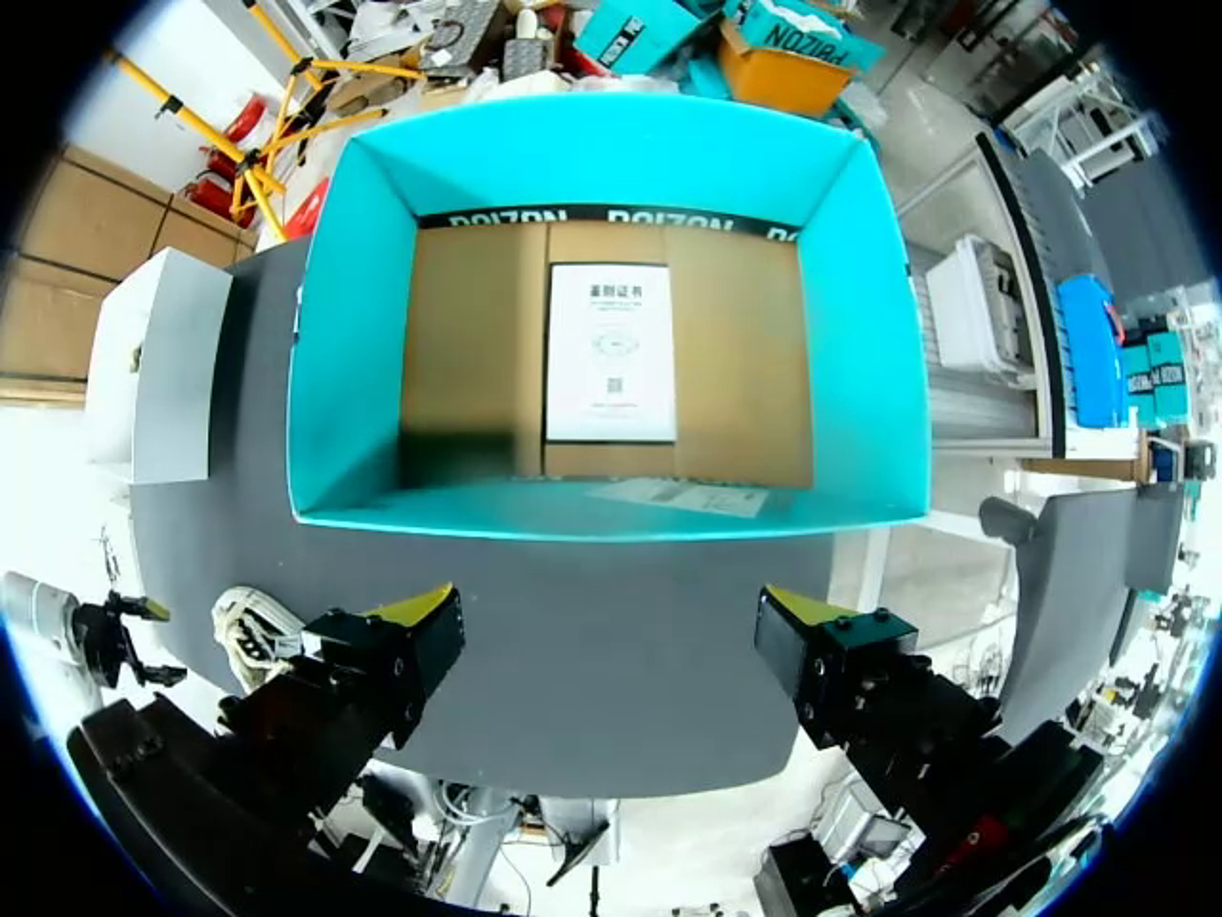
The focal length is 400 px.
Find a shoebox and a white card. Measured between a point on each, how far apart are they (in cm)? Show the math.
Shoebox: pixel (344, 327), depth ≈ 24.0 cm
White card: pixel (611, 354), depth ≈ 34.5 cm
Difference across the image ≈ 19.7 cm
Depth difference = 34.5 - 24.0 = 10.5 cm
Total distance = √(difference across the image² + depth difference²) = √(19.7² + 10.5²) = 22.3 cm
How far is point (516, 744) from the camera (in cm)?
35.2
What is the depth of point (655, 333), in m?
0.345
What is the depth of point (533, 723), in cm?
35.2
